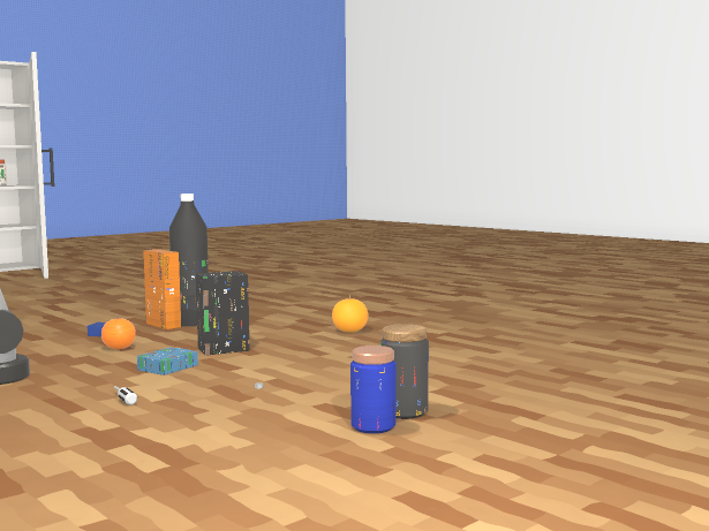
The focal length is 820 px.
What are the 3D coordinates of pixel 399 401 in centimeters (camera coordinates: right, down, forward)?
(6.7, 20.3, 122.3)

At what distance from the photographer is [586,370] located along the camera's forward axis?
150.6cm

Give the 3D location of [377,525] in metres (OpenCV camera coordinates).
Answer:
(0.025, 0.277, 0.871)

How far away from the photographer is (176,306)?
6.297 feet

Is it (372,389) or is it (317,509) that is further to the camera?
(372,389)

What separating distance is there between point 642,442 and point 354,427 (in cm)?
39.9

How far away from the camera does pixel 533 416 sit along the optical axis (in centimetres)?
123.7

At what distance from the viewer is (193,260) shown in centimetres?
192.6

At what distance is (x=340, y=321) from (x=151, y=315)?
467 millimetres

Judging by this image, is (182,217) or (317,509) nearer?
(317,509)

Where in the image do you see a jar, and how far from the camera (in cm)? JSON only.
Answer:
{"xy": [372, 389], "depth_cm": 115.2}

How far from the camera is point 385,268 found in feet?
9.69

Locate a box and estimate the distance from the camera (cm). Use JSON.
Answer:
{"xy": [167, 361], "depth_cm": 150.4}

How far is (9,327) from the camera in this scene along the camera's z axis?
57.07 inches

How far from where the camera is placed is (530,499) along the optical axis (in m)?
0.94

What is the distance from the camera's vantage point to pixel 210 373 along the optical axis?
150.7 cm

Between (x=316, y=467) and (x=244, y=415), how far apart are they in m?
0.25

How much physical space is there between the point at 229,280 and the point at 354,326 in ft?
1.06

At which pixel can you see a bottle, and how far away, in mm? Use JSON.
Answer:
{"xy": [189, 255], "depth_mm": 1922}
